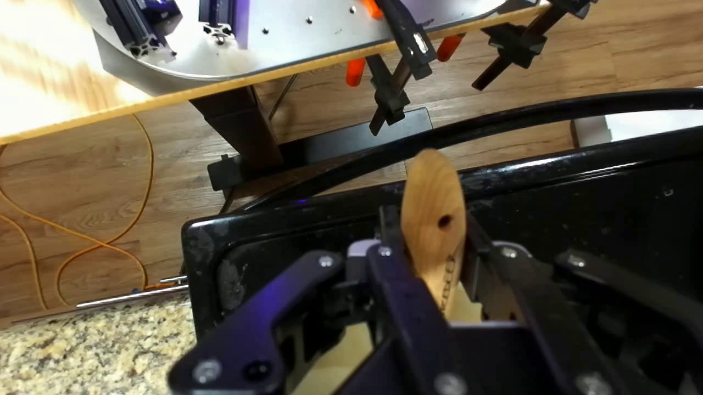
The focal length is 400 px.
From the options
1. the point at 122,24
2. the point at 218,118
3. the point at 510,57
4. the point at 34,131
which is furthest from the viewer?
the point at 218,118

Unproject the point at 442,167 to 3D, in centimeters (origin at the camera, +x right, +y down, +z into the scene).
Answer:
(3.1, -1.1, 14.1)

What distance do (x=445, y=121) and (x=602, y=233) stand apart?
95.4cm

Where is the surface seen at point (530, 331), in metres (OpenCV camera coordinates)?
(0.039, 0.030, 0.090)

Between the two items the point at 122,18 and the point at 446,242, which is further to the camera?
the point at 122,18

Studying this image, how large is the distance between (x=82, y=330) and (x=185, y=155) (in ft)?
3.03

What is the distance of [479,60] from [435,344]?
1.36m

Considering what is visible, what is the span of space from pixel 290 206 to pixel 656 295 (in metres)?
0.26

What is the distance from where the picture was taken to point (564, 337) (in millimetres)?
82

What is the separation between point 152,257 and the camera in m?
1.17

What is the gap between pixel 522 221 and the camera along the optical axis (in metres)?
0.35

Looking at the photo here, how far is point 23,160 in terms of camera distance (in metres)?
1.16

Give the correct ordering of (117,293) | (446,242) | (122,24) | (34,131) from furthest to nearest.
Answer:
1. (117,293)
2. (34,131)
3. (122,24)
4. (446,242)

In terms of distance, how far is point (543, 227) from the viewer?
1.140ft

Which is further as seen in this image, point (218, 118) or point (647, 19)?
point (647, 19)

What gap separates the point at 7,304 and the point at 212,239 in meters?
1.21

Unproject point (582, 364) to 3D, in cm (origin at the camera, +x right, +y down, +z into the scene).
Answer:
(4.2, 3.0, 7.3)

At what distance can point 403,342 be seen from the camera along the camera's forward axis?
8.0 centimetres

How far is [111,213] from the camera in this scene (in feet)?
3.84

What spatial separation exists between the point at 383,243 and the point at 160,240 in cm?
119.3

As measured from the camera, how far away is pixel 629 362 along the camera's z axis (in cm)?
10.3

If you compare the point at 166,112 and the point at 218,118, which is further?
the point at 166,112

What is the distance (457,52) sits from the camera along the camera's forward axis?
1.30 m
